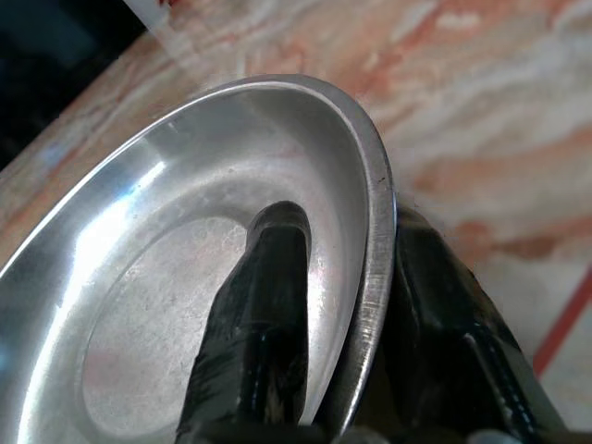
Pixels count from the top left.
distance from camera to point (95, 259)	193 mm
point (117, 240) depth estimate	195 mm
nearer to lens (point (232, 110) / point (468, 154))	point (468, 154)
